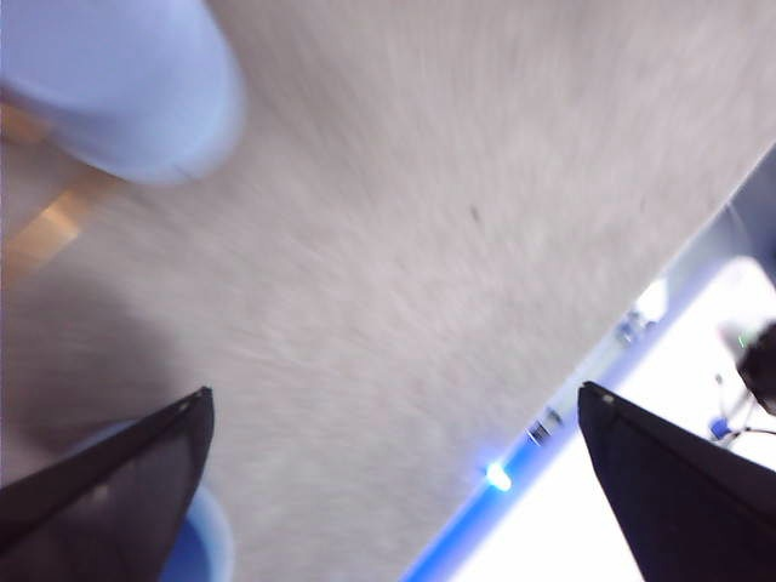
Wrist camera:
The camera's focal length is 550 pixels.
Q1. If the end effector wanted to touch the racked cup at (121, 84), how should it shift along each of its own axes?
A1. left 7.1 cm, then up 7.2 cm, then forward 3.9 cm

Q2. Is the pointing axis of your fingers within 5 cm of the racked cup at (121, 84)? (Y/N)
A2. N

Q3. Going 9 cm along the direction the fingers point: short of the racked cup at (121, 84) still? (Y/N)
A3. N

